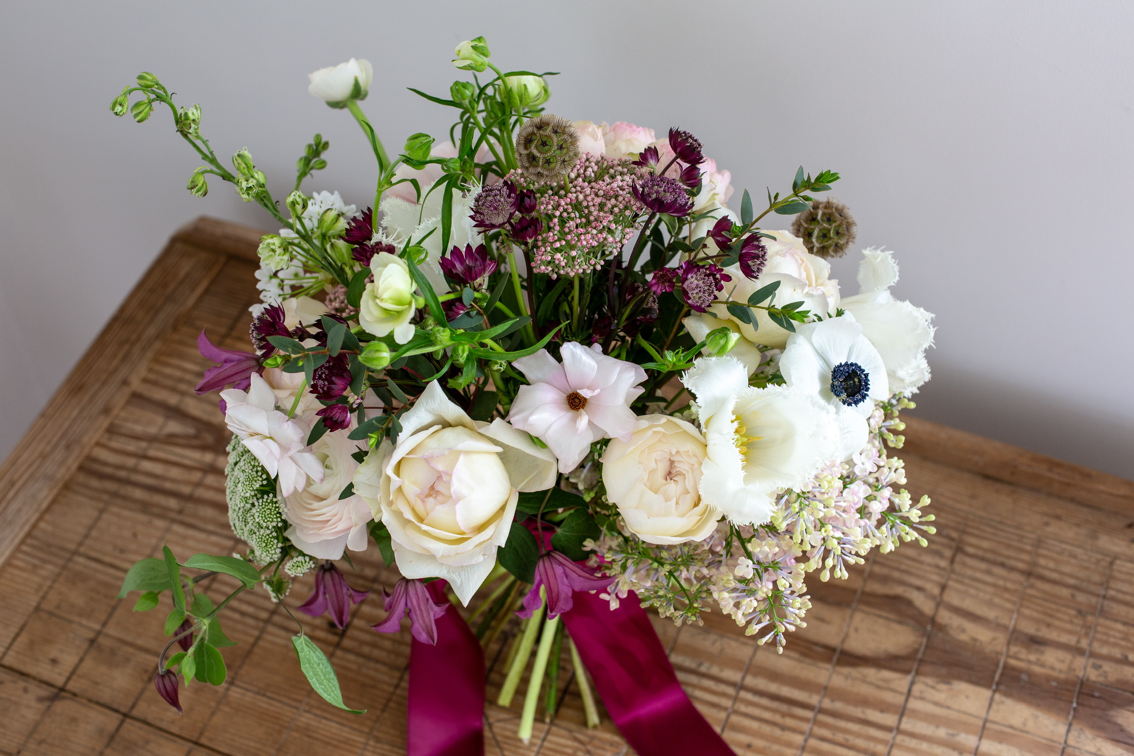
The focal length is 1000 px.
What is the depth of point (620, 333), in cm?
44.7
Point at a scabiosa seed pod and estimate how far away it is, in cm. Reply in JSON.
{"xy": [547, 147], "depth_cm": 38.6}
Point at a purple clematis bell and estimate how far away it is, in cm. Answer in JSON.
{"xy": [559, 584], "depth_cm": 45.5}
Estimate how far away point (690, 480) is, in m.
0.413
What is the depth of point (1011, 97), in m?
0.555
